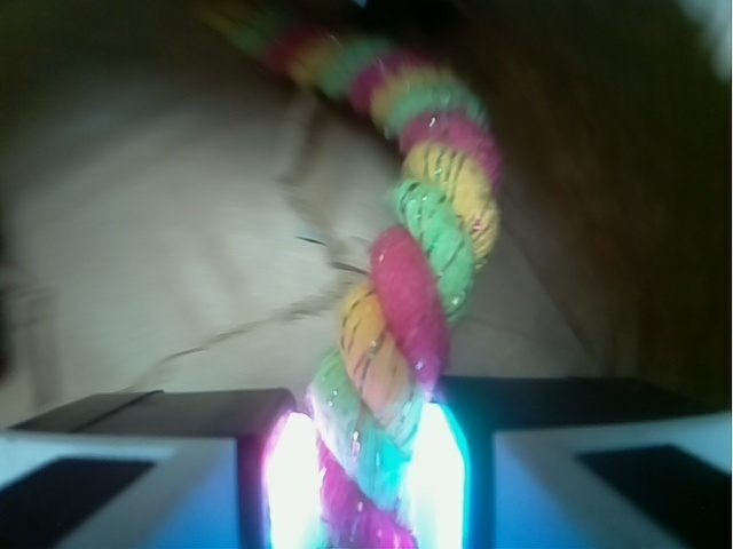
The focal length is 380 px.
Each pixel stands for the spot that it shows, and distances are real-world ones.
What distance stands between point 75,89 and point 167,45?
42 mm

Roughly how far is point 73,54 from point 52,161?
52mm

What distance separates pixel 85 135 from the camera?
0.456ft

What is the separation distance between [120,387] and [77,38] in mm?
150

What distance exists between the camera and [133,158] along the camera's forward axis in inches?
5.39

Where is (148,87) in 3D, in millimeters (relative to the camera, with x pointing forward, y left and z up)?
(143, 79, 76)

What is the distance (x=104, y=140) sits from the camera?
0.138 meters

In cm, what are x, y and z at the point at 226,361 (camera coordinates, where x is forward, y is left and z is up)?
(12.5, 4.0, -2.7)

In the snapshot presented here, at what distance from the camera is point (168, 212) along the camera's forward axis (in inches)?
5.28

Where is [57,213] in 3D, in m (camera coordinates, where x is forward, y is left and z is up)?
(0.133, 0.108, 0.025)

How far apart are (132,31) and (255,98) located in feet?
0.222

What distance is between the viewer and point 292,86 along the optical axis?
142 millimetres

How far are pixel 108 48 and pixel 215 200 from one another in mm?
88

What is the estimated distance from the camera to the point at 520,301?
12.5cm

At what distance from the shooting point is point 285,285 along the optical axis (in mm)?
129

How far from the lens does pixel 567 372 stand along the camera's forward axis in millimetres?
120

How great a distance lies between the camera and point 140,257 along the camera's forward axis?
0.132 m

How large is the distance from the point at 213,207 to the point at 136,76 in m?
0.068
